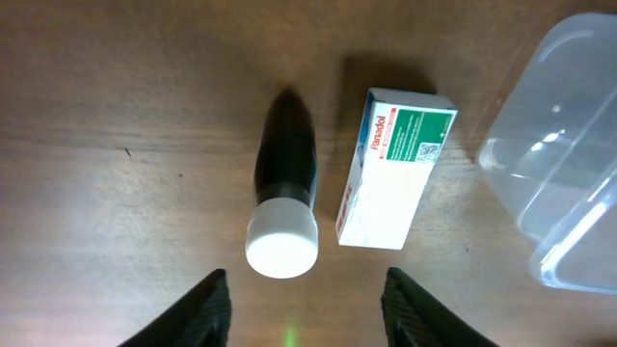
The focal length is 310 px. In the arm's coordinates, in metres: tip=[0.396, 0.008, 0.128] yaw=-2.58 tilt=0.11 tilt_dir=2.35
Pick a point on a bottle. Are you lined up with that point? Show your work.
Bottle: pixel (284, 188)
Spot straight below the gripper: (304, 177)
Offset right in the image ≈ -0.010 m
Offset up in the image ≈ -0.002 m
Image right, in the arm's axes = (cos(yaw), sin(yaw)) = (cos(-2.58), sin(-2.58)) = (-0.846, -0.533)
Image up, in the arm's axes = (-sin(yaw), cos(yaw)) = (0.533, -0.846)
Move = offset right × image right + offset up × image up = -0.010 × (-0.846, -0.533) + (-0.002) × (0.533, -0.846) = (0.007, 0.007) m
New position = tip + move = (0.396, 0.008) + (0.007, 0.007) = (0.403, 0.015) m
Length of the move = √(0.007² + 0.007²) = 0.010 m
Lined up (within 0.02 m)? 0.010 < 0.02, so yes
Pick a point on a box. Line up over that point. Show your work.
Box: pixel (395, 166)
Spot straight below the gripper: (304, 177)
Offset right in the image ≈ 0.057 m
Offset up in the image ≈ -0.023 m (as if seen from straight overhead; perspective puts the point's pixel above the landing spot)
Image right, in the arm's axes = (cos(yaw), sin(yaw)) = (cos(-2.58), sin(-2.58)) = (-0.846, -0.533)
Image up, in the arm's axes = (-sin(yaw), cos(yaw)) = (0.533, -0.846)
Move = offset right × image right + offset up × image up = 0.057 × (-0.846, -0.533) + (-0.023) × (0.533, -0.846) = (-0.060, -0.011) m
New position = tip + move = (0.396, 0.008) + (-0.060, -0.011) = (0.336, -0.003) m
Length of the move = √((-0.060)² + (-0.011)²) = 0.061 m
Lined up before the move (within 0.02 m)? 0.061 ≥ 0.02, so no
